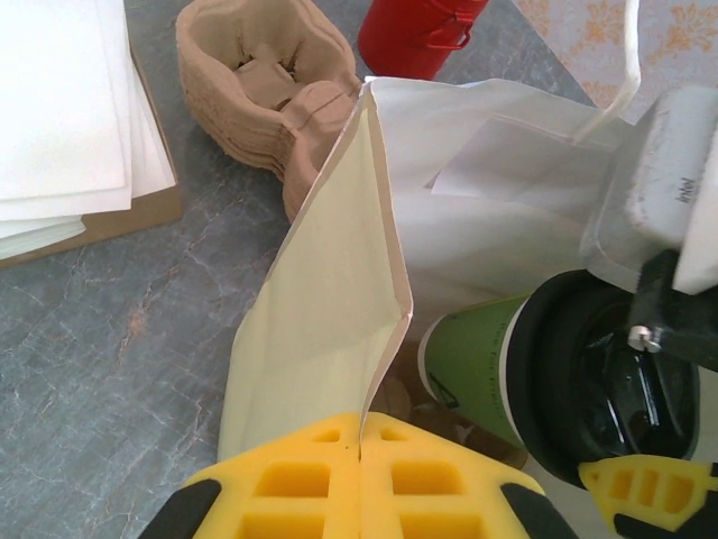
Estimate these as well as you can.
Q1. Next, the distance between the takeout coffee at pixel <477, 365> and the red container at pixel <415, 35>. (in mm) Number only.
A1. 312

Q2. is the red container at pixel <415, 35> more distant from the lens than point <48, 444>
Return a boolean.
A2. True

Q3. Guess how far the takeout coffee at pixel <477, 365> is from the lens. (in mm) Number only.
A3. 200

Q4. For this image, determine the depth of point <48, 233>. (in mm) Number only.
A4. 273

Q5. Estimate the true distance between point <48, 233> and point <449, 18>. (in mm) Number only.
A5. 340

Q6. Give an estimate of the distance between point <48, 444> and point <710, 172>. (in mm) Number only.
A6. 349

